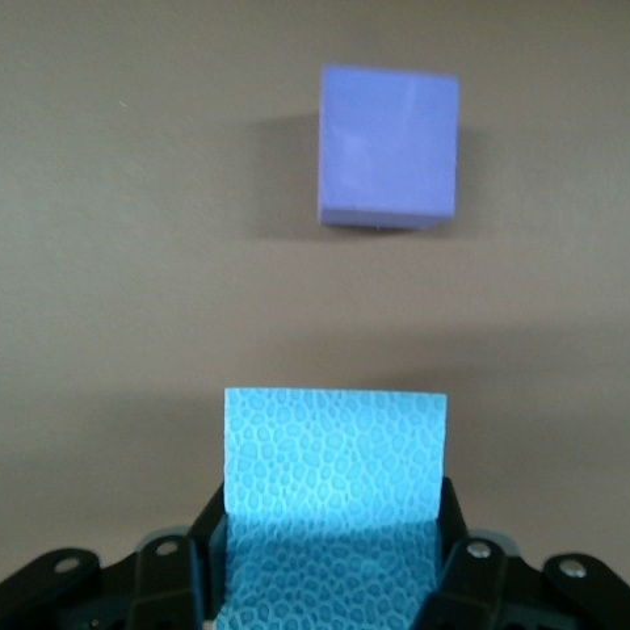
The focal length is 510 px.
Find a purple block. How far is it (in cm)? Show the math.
Location: (387, 121)
Opposite edges: (320, 145), (455, 150)
Size in pixels = sqrt((455 - 320)^2 + (150 - 145)^2) = 135 px
Real size ≈ 6.0 cm
Depth = focal length * real size / size in pixels = 510 * 6.0 / 135 = 22.7 cm
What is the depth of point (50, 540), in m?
0.266
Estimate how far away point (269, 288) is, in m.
0.274
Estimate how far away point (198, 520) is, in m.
0.129
